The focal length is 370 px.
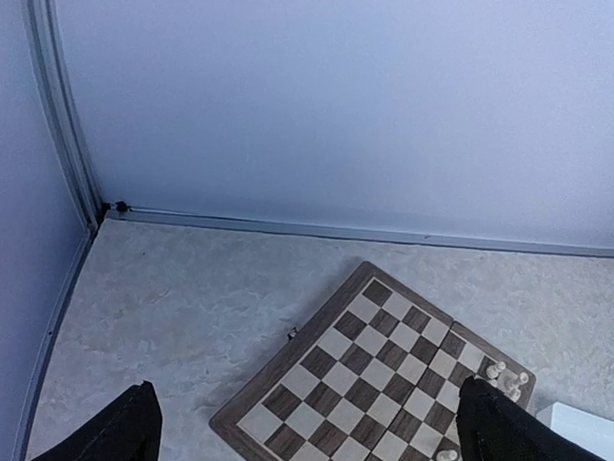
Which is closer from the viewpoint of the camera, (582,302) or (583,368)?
(583,368)

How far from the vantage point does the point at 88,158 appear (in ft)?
1.526

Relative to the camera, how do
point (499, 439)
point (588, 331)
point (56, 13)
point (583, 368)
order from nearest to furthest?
1. point (499, 439)
2. point (56, 13)
3. point (583, 368)
4. point (588, 331)

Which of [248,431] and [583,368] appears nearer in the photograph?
[248,431]

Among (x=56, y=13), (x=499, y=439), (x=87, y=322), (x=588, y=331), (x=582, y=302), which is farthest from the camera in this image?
(x=582, y=302)

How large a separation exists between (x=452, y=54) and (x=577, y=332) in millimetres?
473

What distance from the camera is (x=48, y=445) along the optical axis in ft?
0.941

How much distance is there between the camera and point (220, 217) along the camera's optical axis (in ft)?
1.842

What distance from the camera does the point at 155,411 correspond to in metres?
0.094

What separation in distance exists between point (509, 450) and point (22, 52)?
19.11 inches

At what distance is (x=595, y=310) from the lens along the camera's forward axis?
1.687ft

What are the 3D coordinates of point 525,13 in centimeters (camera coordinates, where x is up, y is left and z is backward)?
(24.4, -24.9, -32.1)

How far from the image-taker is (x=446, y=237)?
1.951 feet

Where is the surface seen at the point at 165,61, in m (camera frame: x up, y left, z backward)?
(0.190, 0.160, -0.371)

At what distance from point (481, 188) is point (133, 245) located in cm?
52.3

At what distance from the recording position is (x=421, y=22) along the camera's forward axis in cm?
34.4

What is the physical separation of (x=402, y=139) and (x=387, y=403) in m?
0.321

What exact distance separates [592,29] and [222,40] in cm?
45.3

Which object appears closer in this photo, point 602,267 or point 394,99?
point 394,99

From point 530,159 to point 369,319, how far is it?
13.33 inches

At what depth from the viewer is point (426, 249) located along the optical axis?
557 millimetres

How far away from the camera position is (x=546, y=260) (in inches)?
22.86

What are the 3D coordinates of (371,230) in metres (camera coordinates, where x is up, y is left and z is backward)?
(0.000, -0.101, -0.583)
